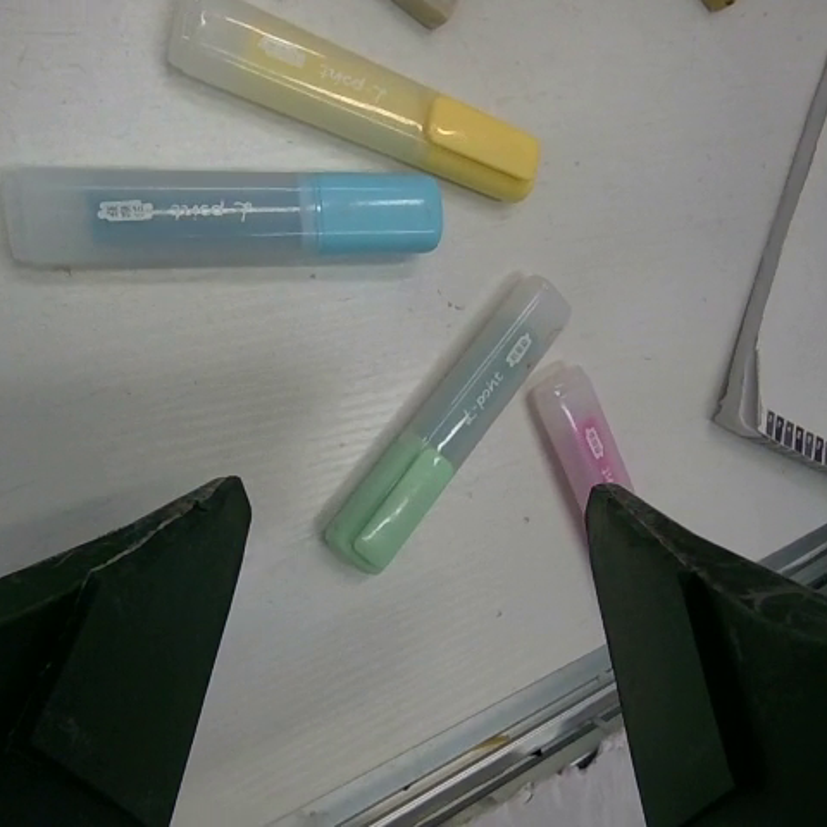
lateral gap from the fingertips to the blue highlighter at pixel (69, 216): left 9 cm
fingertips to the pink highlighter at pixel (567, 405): 12 cm
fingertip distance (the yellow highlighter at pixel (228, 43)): 13 cm
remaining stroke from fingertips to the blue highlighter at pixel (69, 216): 6 cm
